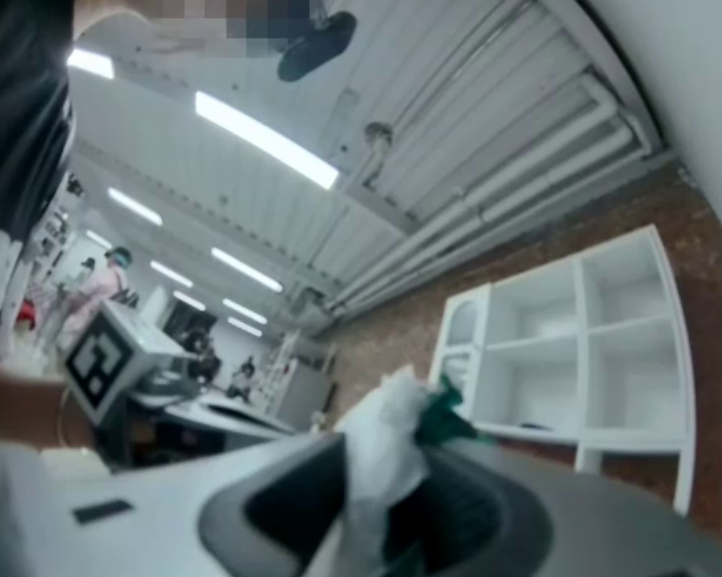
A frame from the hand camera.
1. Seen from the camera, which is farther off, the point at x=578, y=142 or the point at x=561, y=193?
point at x=561, y=193
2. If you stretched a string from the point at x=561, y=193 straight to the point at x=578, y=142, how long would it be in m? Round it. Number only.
0.3
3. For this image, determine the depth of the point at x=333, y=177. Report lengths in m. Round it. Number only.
1.7
